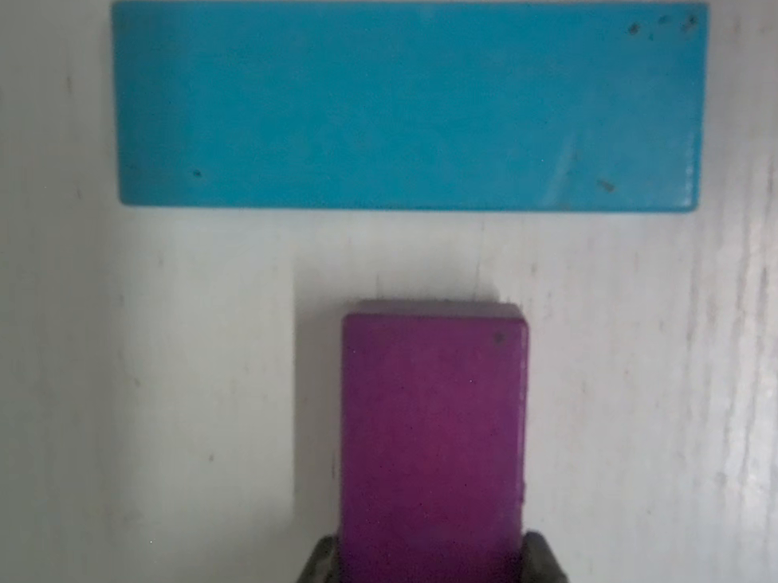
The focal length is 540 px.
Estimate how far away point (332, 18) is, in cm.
7.9
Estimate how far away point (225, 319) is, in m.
0.100
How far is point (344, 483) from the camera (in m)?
0.084
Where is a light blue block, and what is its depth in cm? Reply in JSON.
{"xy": [381, 106], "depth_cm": 8.1}
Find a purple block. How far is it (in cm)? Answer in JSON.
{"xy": [434, 368], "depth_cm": 8.2}
